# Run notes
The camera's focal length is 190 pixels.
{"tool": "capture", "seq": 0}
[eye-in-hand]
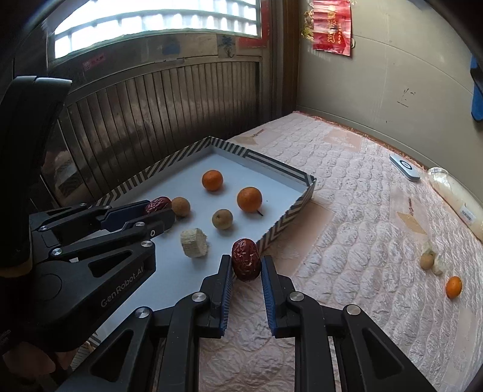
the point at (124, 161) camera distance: 33.9 centimetres
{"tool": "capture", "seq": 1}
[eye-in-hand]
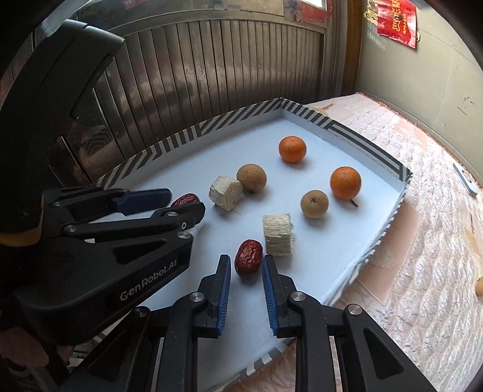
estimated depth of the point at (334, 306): 11.3 centimetres
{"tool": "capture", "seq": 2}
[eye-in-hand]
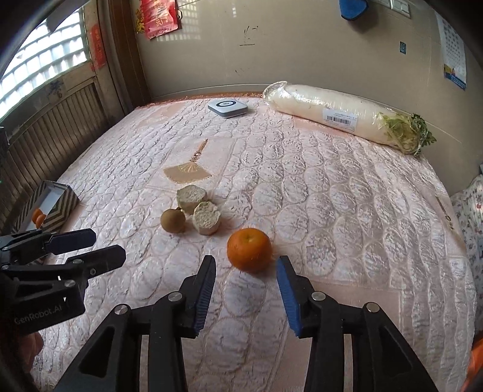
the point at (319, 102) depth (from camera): 24.8 centimetres
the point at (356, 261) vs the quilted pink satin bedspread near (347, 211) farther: the quilted pink satin bedspread near (347, 211)
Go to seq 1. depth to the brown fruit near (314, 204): 14.2 centimetres
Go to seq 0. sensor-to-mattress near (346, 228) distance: 22.4 centimetres
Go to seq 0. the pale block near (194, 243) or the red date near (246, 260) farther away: the pale block
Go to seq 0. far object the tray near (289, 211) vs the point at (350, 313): the tray near (289, 211)
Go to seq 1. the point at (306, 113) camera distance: 23.0 centimetres
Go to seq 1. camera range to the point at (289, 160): 19.6 centimetres
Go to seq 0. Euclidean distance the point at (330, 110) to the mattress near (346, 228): 66.9 centimetres
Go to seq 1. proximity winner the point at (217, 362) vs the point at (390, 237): the point at (217, 362)
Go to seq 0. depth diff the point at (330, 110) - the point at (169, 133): 23.9 centimetres
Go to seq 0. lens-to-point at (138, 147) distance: 35.4 centimetres
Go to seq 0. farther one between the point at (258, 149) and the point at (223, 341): the point at (258, 149)
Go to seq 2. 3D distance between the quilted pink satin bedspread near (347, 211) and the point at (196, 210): 14.9 centimetres
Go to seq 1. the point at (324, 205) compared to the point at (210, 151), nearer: the point at (324, 205)
